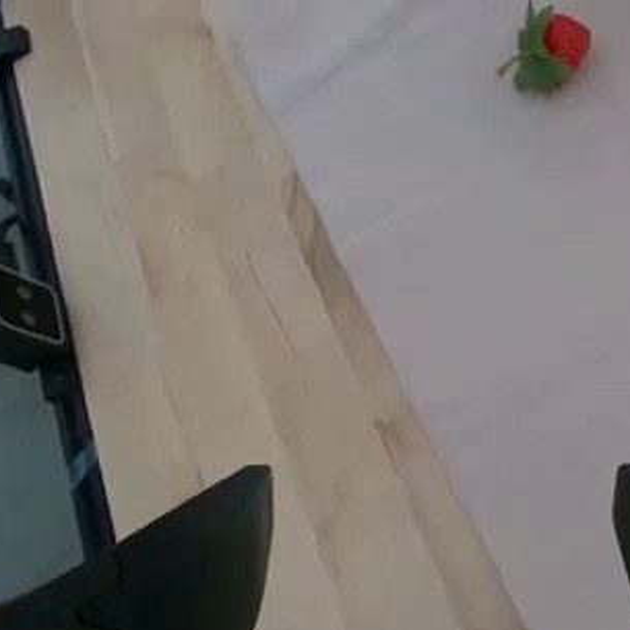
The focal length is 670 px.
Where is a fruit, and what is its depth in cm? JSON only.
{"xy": [550, 40], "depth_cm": 31.5}
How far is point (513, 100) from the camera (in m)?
0.342
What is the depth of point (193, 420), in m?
0.352
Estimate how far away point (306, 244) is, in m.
0.360
